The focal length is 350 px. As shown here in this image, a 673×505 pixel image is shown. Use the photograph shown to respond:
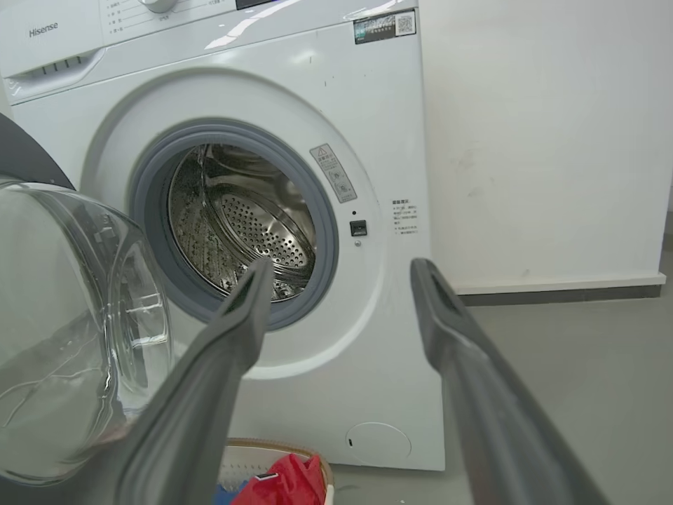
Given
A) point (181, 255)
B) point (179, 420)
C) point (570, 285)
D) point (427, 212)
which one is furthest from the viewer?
point (570, 285)

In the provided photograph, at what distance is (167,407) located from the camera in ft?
0.210

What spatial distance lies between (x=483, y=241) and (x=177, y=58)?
905 mm

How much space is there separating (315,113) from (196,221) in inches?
20.70

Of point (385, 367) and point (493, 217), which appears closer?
point (385, 367)

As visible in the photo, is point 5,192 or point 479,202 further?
point 479,202

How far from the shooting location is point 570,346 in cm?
87.1

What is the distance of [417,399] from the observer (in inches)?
21.61

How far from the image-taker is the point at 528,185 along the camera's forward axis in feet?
3.113

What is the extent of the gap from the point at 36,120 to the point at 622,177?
1257mm

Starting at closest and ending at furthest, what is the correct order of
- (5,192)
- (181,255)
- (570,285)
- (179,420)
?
(179,420) < (5,192) < (181,255) < (570,285)

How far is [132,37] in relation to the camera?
42.1 cm

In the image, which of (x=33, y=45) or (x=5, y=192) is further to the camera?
(x=33, y=45)

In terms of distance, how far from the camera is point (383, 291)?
48.2 cm

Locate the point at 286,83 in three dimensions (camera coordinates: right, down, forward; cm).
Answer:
(-5.9, -19.8, 40.3)

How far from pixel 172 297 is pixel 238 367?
1.868 feet

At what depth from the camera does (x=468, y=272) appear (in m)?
1.081

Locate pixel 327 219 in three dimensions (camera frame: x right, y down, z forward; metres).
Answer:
(-0.014, -0.046, 0.479)

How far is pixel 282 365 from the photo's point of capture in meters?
0.590

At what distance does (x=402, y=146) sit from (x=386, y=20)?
0.131 metres

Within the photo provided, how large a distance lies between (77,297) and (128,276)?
6.1 centimetres

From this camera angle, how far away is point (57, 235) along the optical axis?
333 millimetres

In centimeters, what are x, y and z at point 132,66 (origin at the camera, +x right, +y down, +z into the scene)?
(-26.3, -23.9, 43.5)
